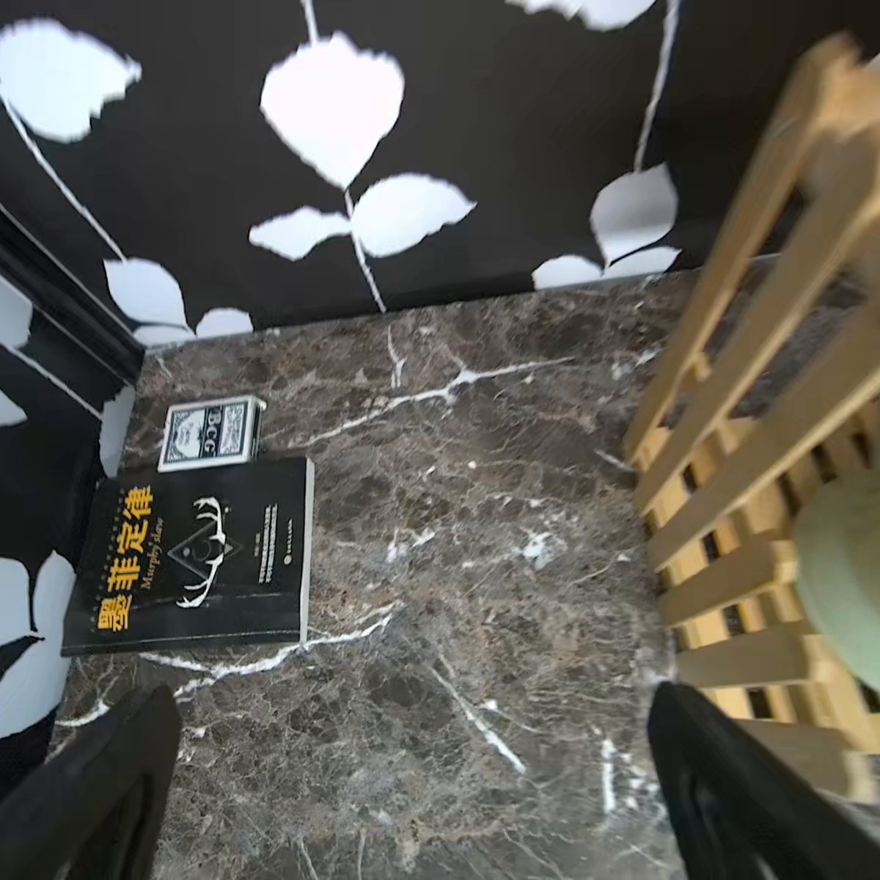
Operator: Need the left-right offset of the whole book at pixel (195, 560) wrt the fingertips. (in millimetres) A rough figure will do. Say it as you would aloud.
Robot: left one hundred eighty-three millimetres
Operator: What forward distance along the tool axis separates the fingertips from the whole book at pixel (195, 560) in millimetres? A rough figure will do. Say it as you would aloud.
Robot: two hundred sixty-five millimetres
